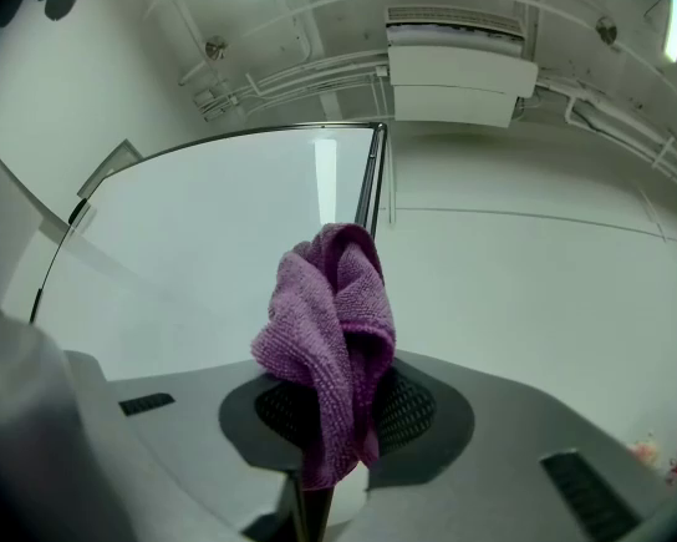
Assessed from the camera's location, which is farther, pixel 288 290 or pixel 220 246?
pixel 220 246

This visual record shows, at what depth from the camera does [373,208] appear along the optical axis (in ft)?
0.564

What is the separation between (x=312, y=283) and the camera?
3.12 inches

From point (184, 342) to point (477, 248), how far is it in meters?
1.029

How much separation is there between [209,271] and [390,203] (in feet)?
3.192

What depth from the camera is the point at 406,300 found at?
2.531 feet

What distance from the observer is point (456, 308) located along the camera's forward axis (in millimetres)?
698

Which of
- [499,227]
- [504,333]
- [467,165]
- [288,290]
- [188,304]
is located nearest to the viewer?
[288,290]

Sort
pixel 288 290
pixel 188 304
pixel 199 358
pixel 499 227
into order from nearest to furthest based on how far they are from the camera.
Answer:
pixel 288 290, pixel 199 358, pixel 188 304, pixel 499 227

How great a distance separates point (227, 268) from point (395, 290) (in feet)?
2.396

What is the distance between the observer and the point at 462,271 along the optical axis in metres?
0.748

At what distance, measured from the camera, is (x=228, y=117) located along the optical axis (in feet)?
4.611

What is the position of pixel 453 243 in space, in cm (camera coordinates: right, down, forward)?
(55.6, -12.6, 80.8)

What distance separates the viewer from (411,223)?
3.010 ft

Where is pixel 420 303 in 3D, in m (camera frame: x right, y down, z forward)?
(0.342, 0.141, 0.751)

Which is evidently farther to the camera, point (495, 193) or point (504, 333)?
point (495, 193)

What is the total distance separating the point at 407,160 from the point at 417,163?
8.4 centimetres

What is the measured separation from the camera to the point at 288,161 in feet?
0.754

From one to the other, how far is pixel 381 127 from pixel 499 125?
1.443 m

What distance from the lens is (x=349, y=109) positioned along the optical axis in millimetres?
1427

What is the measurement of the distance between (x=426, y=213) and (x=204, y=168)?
0.970 meters

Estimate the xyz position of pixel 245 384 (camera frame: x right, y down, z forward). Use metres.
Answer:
(-0.035, 0.043, 0.063)
